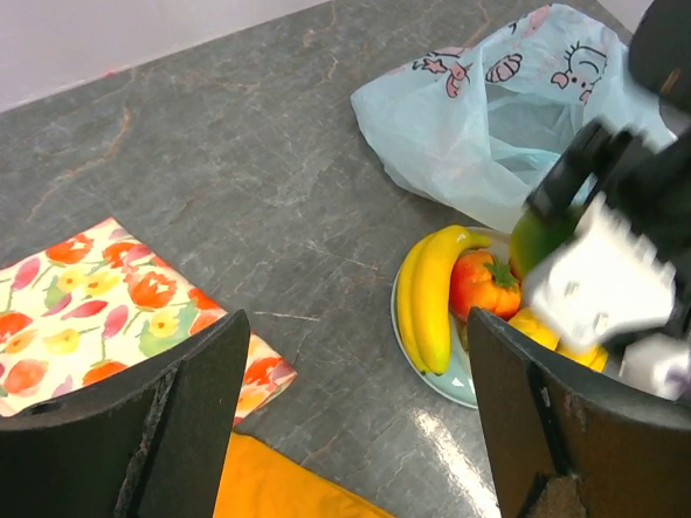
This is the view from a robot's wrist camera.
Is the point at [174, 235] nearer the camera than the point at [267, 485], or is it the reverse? point at [267, 485]
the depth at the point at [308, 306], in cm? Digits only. 49.3
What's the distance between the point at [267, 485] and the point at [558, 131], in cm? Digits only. 56.6
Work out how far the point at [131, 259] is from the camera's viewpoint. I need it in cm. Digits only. 46.3
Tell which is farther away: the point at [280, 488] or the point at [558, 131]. point at [558, 131]
